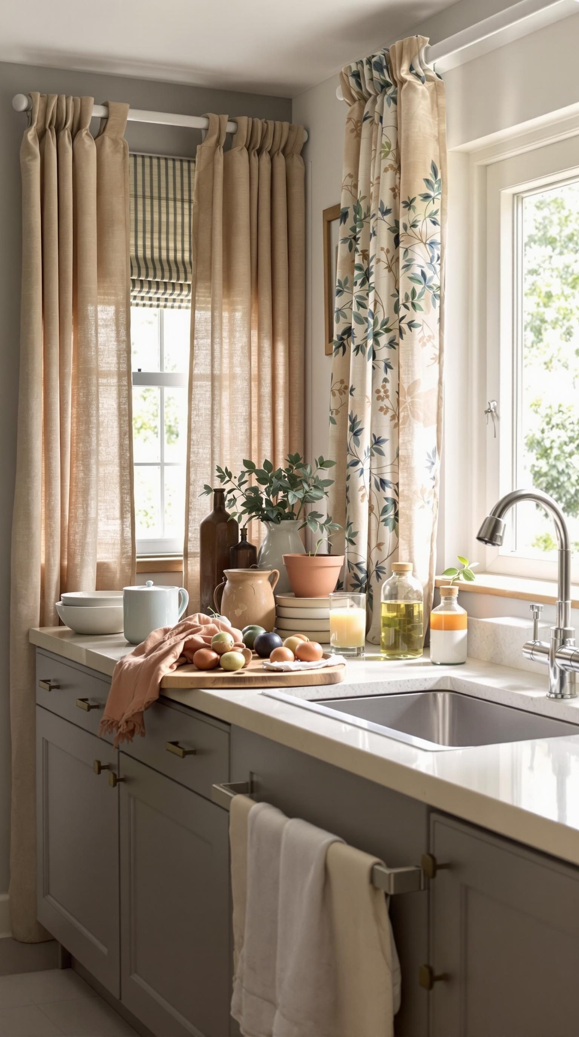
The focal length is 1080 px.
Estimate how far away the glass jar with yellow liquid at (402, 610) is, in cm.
250.6
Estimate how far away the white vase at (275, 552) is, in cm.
288.3
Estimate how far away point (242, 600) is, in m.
2.65
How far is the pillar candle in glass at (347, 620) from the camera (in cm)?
249.2
